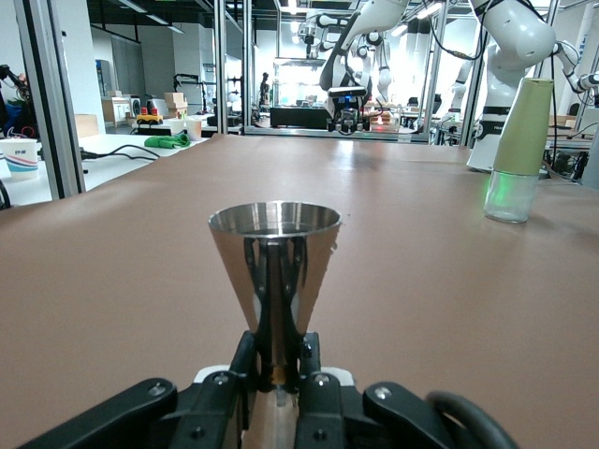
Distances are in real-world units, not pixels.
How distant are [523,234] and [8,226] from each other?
30.01 inches

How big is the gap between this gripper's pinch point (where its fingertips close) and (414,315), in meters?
0.210

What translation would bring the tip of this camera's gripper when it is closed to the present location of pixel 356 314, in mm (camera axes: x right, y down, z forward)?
(60, 18, 172)

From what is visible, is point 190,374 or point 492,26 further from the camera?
point 492,26

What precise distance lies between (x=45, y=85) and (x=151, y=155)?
0.623 metres

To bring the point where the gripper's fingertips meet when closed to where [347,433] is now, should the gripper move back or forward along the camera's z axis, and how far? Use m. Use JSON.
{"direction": "back", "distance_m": 0.057}

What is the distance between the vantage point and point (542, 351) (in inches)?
11.66

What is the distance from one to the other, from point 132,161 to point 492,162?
106.3cm

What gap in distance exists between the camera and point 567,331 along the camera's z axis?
0.323 m

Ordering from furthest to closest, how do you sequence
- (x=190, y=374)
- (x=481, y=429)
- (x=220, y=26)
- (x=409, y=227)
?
(x=220, y=26) > (x=409, y=227) > (x=190, y=374) > (x=481, y=429)

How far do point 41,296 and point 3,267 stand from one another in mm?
97

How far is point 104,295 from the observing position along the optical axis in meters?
0.350

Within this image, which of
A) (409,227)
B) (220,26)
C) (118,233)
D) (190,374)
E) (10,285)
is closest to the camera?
(190,374)

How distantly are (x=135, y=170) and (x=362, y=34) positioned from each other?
0.786 m

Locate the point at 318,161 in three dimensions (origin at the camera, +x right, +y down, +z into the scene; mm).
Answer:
(51, -212, 1143)

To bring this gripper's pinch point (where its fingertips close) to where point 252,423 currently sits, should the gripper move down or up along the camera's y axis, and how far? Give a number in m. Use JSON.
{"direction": "down", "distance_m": 0.019}

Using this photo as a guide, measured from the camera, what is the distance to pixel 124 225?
53.3 cm

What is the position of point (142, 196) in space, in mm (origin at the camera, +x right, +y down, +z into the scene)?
(-303, -60, 685)

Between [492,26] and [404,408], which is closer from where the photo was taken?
[404,408]

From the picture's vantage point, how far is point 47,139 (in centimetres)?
59.0

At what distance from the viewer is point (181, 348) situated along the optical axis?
11.11 inches

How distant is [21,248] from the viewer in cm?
44.0

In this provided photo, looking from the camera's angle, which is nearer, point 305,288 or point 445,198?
point 305,288

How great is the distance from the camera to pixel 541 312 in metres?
0.351

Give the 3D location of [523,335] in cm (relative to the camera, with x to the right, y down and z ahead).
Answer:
(19.4, 9.3, 31.5)

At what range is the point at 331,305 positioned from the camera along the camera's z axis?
1.152 ft

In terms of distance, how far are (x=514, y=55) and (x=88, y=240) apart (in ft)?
3.385
